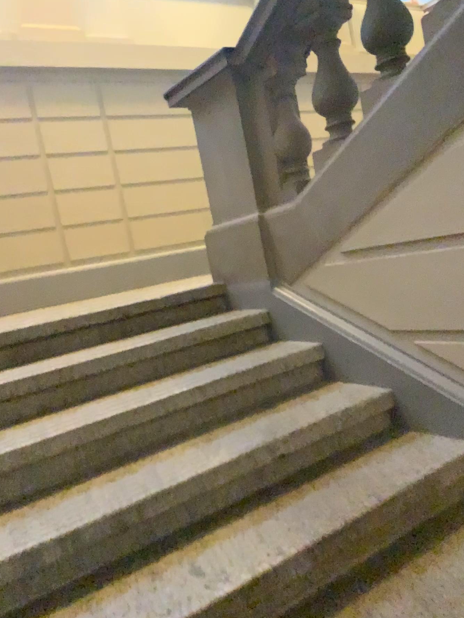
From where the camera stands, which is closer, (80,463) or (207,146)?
(80,463)

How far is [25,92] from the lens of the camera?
4593 mm

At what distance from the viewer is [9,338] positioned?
7.53 ft

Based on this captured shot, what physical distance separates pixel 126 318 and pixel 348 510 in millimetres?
1439

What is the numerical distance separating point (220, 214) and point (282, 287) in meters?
0.54

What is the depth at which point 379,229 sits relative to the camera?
6.49ft

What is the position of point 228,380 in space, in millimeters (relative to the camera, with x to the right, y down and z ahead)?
(-13, 262, 2038)

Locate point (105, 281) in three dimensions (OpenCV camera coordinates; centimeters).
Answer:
(-109, -24, 483)

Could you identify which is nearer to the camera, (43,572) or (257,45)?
(43,572)

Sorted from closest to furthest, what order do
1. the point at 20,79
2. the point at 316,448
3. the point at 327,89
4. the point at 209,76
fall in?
the point at 316,448 → the point at 327,89 → the point at 209,76 → the point at 20,79

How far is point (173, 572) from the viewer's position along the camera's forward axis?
1.35 metres

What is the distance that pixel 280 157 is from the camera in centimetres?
243

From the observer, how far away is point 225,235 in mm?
2714

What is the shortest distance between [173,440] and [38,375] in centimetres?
55

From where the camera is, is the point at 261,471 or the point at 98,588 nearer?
the point at 98,588

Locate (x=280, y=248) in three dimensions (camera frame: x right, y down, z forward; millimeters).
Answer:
(213, -269, 2460)

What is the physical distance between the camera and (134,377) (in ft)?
7.20

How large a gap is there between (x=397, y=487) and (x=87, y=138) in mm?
4216

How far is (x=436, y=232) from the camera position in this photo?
1.78m

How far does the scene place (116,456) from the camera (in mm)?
1798

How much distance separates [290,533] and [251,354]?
0.96m

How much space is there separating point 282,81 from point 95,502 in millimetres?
1814

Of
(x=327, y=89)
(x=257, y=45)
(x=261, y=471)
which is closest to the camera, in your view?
(x=261, y=471)
